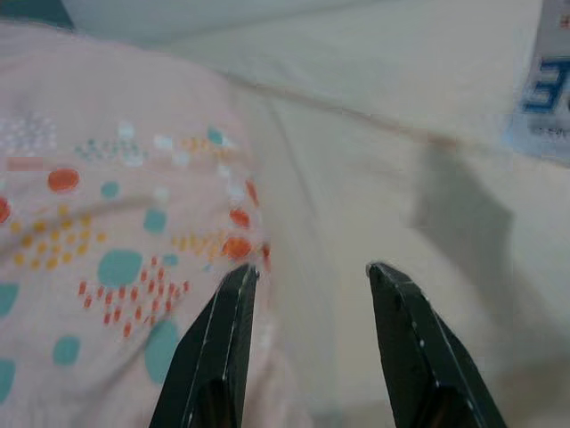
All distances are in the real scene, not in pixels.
Kindly provide the distance between point 280,248 and point 328,99.
Answer:
It comes to 301 millimetres.
Kindly provide the distance between point 166,287 and point 169,311.
Answer:
It comes to 18 millimetres.
Kindly provide the distance between point 154,374 and point 189,207.
Answer:
It comes to 136 millimetres.
Estimate depth: point 166,287.
Answer:
It's about 248 millimetres away.
At what distance from the camera does point 189,207 appear?
Answer:
I'd estimate 306 millimetres.
From the camera's point of view, is point 154,374 more than 300 millimetres away? Return a boolean.
Answer:
False
